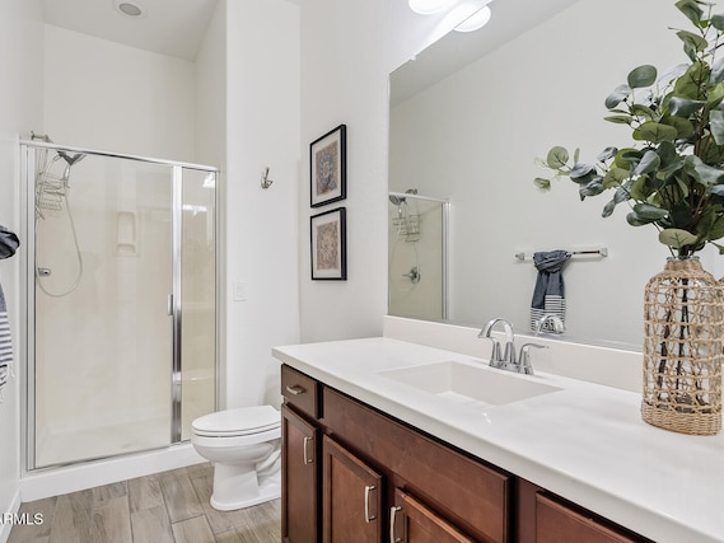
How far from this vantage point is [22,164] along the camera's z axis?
2.23 meters

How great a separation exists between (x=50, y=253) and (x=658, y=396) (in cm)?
288

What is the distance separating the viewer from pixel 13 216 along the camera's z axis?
212cm

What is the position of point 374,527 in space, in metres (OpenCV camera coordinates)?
(0.03, 0.64, 1.06)

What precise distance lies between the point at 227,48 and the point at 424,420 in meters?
2.48

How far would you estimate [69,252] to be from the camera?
2.53 meters

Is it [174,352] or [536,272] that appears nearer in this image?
[536,272]

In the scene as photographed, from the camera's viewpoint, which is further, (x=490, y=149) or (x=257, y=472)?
(x=257, y=472)

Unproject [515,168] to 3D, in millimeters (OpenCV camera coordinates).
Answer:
(514, -344, 1420)

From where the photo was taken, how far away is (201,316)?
2.71 m

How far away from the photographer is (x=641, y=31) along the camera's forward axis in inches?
42.5

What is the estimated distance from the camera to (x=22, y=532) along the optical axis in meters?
1.88

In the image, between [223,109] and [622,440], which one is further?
[223,109]

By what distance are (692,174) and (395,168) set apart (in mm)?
1295

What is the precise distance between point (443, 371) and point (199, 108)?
292 cm

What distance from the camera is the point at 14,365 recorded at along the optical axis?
2116 millimetres

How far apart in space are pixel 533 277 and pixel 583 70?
62cm

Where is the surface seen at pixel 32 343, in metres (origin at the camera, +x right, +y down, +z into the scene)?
(-1.75, 0.38, 2.25)

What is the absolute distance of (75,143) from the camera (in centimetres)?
305

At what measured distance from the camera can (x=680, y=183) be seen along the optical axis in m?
0.78

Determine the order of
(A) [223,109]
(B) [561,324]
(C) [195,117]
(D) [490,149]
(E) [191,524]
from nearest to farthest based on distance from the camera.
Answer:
1. (B) [561,324]
2. (D) [490,149]
3. (E) [191,524]
4. (A) [223,109]
5. (C) [195,117]

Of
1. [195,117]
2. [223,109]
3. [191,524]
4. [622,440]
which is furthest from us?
[195,117]

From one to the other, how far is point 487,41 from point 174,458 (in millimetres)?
2695
